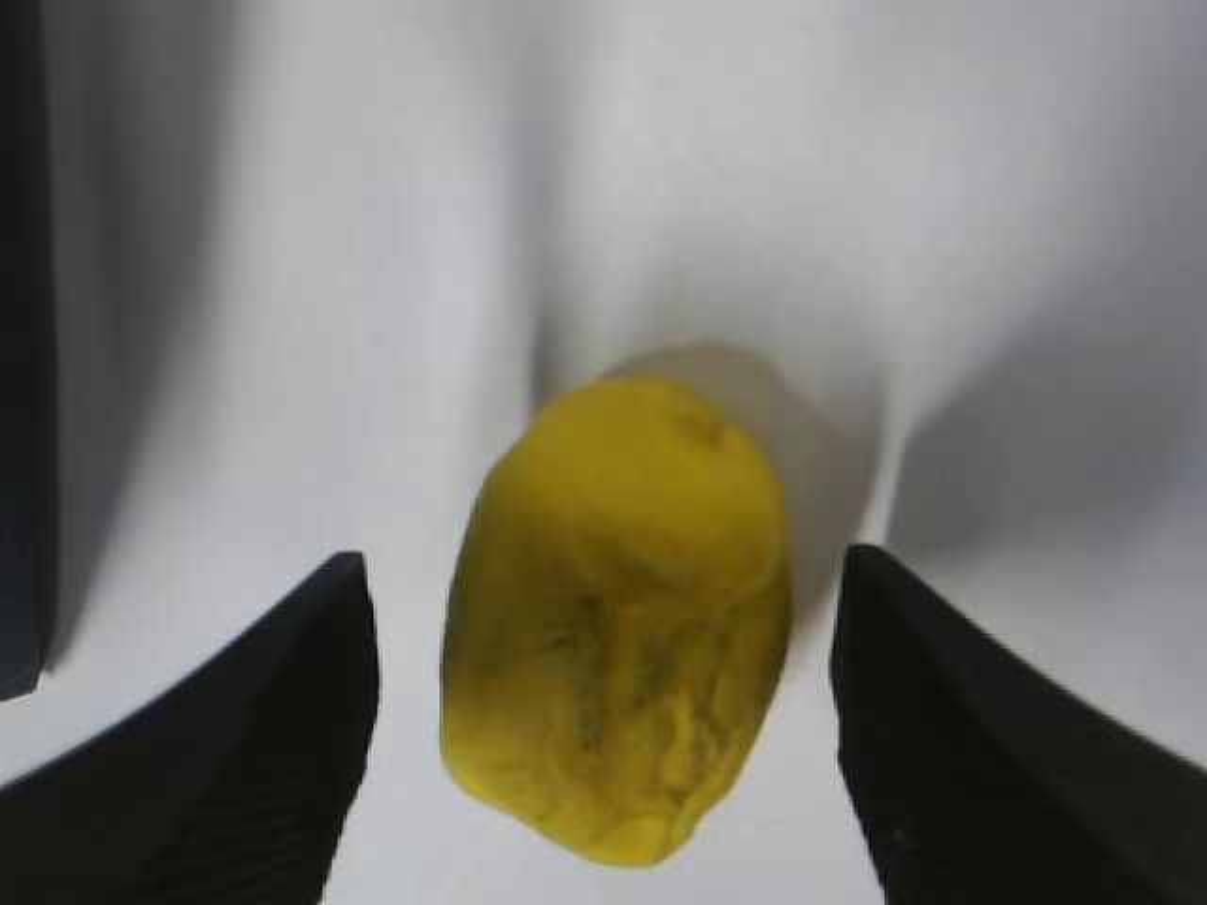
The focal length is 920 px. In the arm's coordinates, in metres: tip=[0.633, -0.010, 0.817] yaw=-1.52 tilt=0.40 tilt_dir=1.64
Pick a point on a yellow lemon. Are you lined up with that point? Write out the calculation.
Yellow lemon: at (623, 594)
Where the gripper would land: (598, 612)
Error right in the picture ~ 0.010 m
Error up in the picture ~ 0.018 m
Picture right, in the arm's axes = (cos(yaw), sin(yaw)) = (cos(-1.52), sin(-1.52)) = (0.051, -0.999)
Picture up, in the arm's axes = (-sin(yaw), cos(yaw)) = (0.999, 0.051)
Move = error right * picture right + error up * picture up = 0.010 * (0.051, -0.999) + 0.018 * (0.999, 0.051) = (0.018, -0.009) m
Target = tip + move = (0.633, -0.010) + (0.018, -0.009) = (0.651, -0.019) m
Distance to move = sqrt(0.018**2 + (-0.009)**2) = 0.02012 m
Lined up (within 0.02 m)? 0.02012 >= 0.02, so no
